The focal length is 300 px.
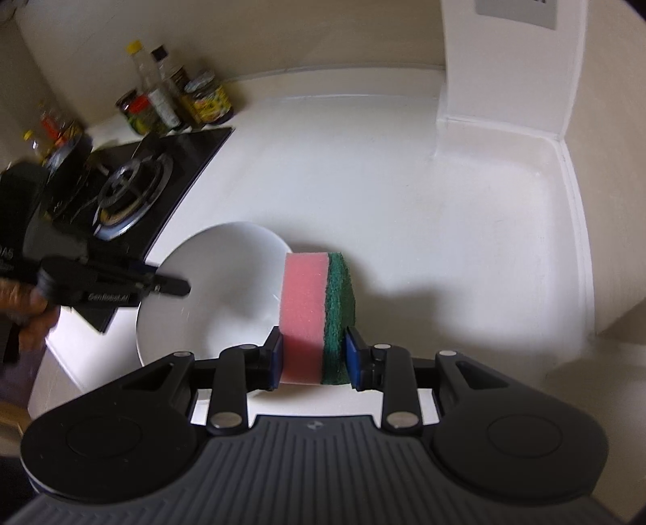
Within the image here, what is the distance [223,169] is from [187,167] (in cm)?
9.1

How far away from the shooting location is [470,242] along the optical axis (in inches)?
10.84

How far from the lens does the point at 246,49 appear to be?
1.422 feet

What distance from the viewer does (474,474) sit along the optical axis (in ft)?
0.129

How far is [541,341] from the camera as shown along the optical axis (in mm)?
211

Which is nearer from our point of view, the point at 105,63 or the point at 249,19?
the point at 249,19

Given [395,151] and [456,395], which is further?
[395,151]

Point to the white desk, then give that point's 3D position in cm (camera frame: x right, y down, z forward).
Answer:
(363,170), at (5.0, -11.9, 35.3)

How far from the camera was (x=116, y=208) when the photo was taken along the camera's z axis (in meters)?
0.428

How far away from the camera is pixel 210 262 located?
26.0cm

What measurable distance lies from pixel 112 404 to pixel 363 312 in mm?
232

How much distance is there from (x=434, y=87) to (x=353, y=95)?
0.447ft

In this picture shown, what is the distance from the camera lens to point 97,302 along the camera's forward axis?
179mm

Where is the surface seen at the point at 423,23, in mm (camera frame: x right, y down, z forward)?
(139, -339, 300)

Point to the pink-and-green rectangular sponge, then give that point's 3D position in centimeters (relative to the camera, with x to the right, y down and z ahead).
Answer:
[317,303], at (-0.2, 1.6, 13.5)

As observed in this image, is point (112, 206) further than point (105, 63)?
No

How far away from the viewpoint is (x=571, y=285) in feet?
0.626

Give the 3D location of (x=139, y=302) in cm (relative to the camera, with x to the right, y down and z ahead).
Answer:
(-15.3, 2.9, 21.8)

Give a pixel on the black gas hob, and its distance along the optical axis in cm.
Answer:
(133, 186), 43.2 cm

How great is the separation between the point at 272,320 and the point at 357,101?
0.369 metres
